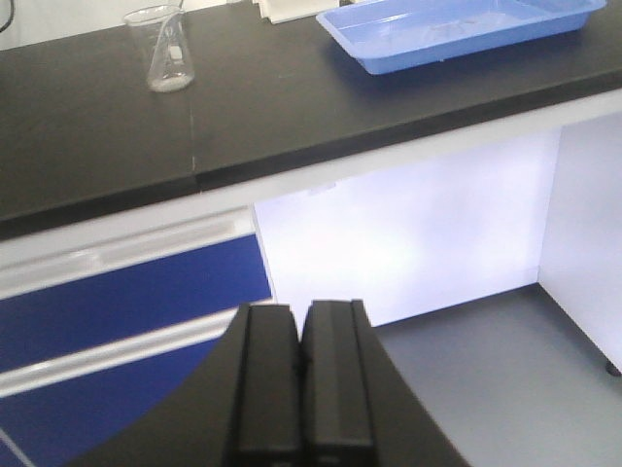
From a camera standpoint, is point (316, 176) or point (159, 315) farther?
point (159, 315)

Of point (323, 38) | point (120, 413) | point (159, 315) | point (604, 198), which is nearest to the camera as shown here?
point (159, 315)

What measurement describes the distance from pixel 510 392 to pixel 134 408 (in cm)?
77.9

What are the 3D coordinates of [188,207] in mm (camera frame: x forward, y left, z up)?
(500, 119, 4)

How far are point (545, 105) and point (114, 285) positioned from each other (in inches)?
20.13

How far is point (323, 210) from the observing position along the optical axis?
0.966 meters

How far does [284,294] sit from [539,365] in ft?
1.928

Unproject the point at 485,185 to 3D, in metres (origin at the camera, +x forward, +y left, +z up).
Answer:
(1.021, -0.390, 0.056)

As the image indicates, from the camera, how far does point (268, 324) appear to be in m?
0.110

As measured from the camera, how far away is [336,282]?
3.546 feet

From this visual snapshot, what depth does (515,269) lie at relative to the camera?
46.76 inches

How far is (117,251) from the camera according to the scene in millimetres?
524

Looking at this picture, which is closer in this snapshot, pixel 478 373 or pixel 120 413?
pixel 120 413

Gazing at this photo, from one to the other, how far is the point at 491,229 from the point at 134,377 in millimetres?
821

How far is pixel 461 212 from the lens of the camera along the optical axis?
1.048 meters

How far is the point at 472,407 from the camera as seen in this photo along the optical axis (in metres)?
1.012

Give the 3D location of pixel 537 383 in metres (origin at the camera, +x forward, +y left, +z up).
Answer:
(1.037, -0.507, -0.369)

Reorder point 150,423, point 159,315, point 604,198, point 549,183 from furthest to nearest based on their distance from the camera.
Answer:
point 549,183, point 604,198, point 159,315, point 150,423

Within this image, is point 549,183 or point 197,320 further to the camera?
point 549,183

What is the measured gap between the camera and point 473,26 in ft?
2.243

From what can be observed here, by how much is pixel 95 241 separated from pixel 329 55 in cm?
40.0

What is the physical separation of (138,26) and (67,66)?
29.6 centimetres

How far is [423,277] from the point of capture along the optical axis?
1.131 meters
